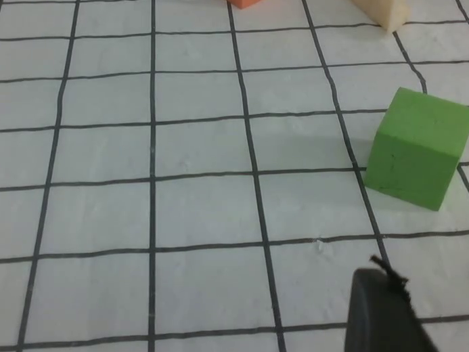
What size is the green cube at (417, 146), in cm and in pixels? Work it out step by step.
True span ≈ 4.8 cm
Edge pixels: (399, 198), (435, 97)
Span in the image = √((435 - 399)² + (198 - 97)²) = 107 px
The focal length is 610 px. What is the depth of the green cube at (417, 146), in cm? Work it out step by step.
Depth = focal length · true span / span in the image = 610 · 4.8 / 107 = 27.4 cm
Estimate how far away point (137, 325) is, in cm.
23.5
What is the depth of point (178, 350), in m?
0.227
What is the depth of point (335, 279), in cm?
24.9
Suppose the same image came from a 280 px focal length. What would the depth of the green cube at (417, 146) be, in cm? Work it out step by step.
Depth = focal length · true span / span in the image = 280 · 4.8 / 107 = 12.6 cm
